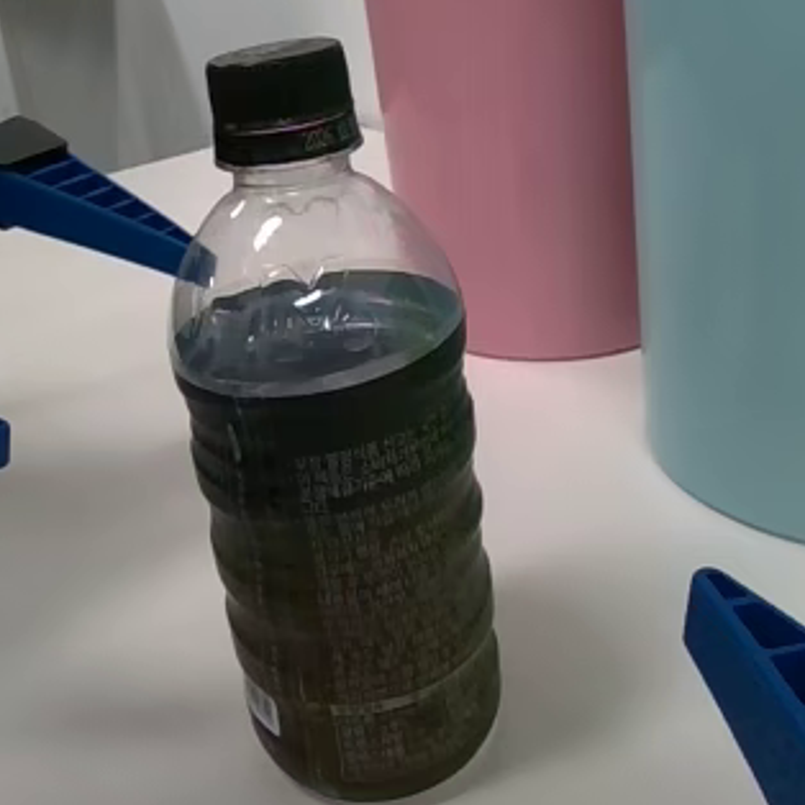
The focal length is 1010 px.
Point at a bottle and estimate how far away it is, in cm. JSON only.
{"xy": [316, 355], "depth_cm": 20.7}
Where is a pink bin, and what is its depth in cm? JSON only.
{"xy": [496, 6], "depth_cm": 40.0}
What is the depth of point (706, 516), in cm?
34.1
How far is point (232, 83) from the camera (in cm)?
20.5
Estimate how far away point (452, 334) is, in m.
0.220
